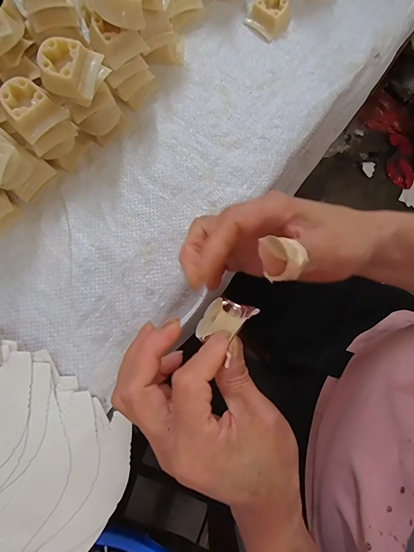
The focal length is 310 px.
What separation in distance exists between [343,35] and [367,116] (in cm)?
91.9

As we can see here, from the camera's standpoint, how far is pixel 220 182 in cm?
29.6

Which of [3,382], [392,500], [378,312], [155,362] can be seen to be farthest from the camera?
[378,312]

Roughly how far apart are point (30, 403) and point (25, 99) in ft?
0.786

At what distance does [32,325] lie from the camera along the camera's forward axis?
0.861 ft

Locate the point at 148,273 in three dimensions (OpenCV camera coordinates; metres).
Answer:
(-0.051, -0.002, 0.273)

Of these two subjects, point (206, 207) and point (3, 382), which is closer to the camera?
point (3, 382)

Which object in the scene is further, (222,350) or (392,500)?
(392,500)

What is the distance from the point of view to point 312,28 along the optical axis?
0.336 meters

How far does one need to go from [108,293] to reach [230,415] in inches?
5.88

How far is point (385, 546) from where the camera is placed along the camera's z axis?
0.610 feet

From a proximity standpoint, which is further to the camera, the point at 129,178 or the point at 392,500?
the point at 129,178

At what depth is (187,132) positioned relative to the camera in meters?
0.309

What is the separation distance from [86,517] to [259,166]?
0.326 meters

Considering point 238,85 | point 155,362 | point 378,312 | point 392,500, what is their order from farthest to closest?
1. point 378,312
2. point 238,85
3. point 392,500
4. point 155,362

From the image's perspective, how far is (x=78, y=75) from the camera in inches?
9.36

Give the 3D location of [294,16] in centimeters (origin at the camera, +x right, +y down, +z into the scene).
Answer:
(9.4, -27.7, 33.7)

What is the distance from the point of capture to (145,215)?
287 mm

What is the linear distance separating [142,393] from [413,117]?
130.6 cm

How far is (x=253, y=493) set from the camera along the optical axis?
0.512 feet

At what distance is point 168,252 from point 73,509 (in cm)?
21.2

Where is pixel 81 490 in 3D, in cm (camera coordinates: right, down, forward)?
(-9.5, 16.2, 23.3)

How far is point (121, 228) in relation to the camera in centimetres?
28.4
